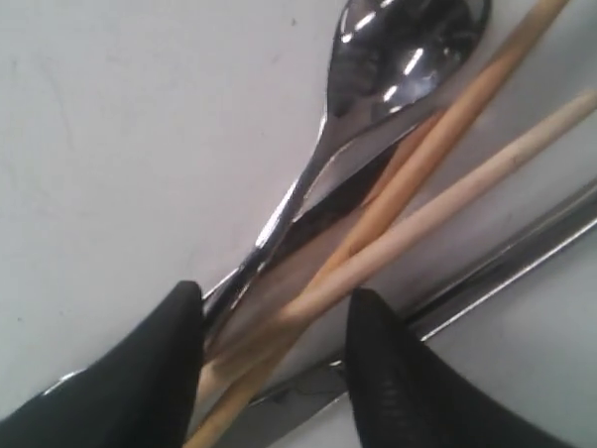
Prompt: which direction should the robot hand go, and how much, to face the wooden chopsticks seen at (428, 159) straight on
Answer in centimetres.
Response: right by 3.6 centimetres / up by 4.5 centimetres

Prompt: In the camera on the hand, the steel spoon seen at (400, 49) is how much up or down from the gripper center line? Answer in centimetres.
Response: up by 6.9 centimetres

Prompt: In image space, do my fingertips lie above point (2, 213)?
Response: no

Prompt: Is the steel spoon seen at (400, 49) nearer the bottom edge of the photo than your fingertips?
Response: no

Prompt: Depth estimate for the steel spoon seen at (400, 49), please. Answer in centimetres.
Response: about 11.1 centimetres

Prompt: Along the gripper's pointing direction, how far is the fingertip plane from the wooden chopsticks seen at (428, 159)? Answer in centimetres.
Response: about 1.0 centimetres

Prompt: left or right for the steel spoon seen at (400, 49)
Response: right

